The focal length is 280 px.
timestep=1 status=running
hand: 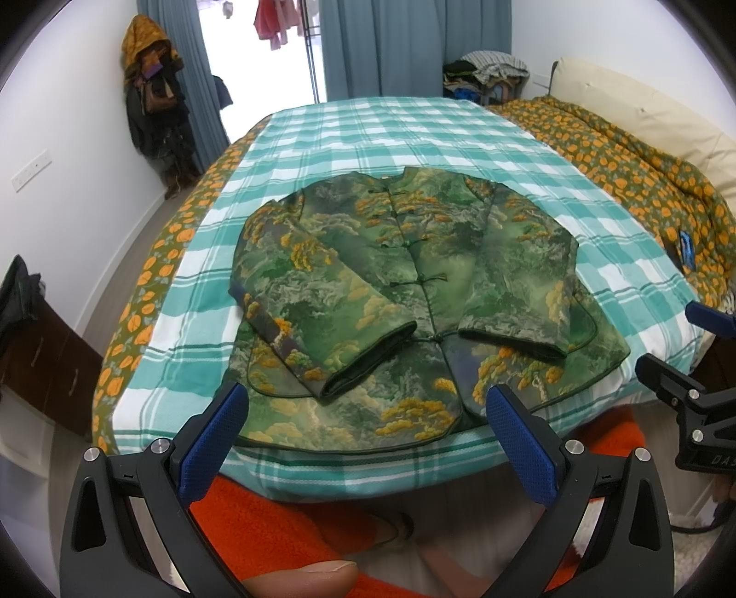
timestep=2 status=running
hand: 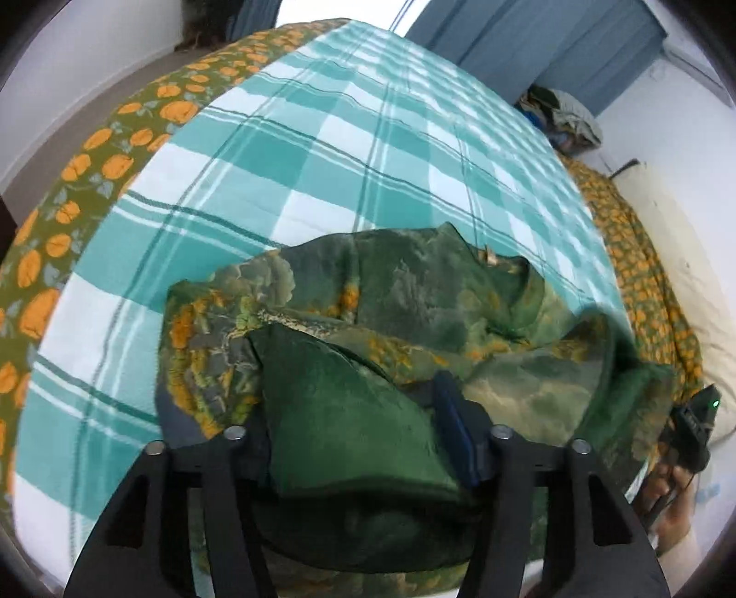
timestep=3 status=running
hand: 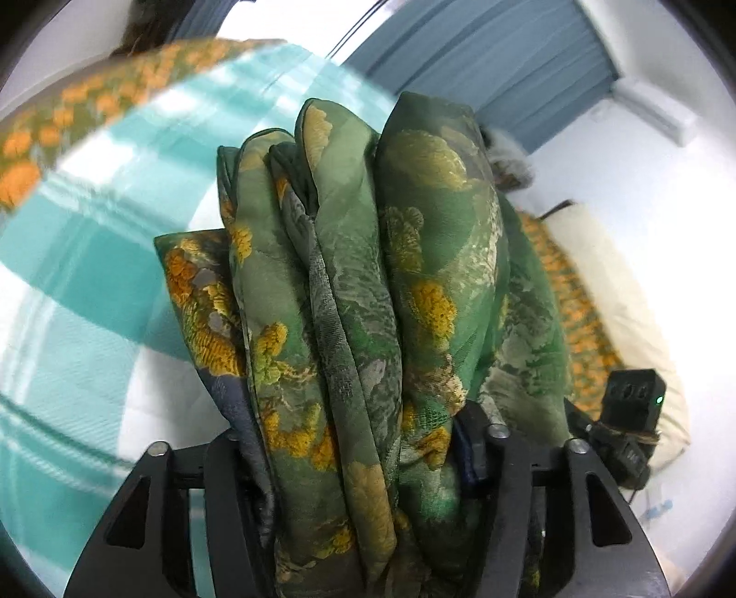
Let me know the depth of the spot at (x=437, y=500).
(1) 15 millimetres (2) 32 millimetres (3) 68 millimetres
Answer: 3
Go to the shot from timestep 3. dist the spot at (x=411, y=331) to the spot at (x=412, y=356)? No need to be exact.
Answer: 7 millimetres
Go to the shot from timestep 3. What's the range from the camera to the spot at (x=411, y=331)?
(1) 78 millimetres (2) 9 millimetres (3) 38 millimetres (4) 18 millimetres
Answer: 1
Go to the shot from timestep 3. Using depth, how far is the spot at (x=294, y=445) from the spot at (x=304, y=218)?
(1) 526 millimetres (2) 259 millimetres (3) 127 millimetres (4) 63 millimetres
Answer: 4
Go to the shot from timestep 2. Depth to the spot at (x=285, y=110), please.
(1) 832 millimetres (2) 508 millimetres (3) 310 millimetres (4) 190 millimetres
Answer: 3
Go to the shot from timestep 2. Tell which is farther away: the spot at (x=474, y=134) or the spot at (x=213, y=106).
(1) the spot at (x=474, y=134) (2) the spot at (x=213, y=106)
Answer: 1
